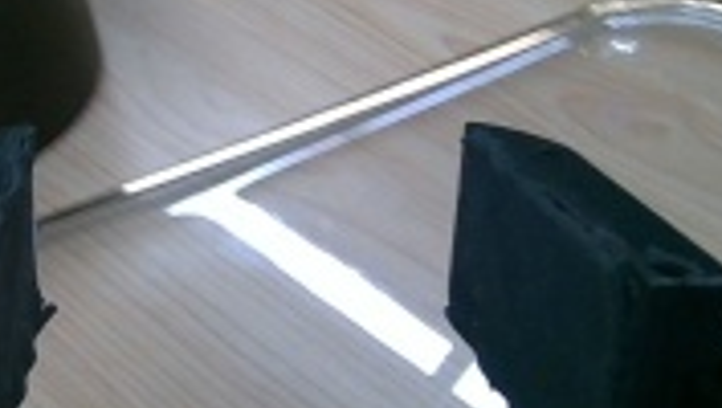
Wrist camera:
Is point (564,389) more distant from the camera than 10 centimetres?
A: Yes
B: No
B
How far is point (630,222) from where the picture was taken?
A: 12 centimetres
B: 8 centimetres
B
Identify the one closer to the camera: point (303,340) or point (511,324).
A: point (511,324)
B: point (303,340)
A
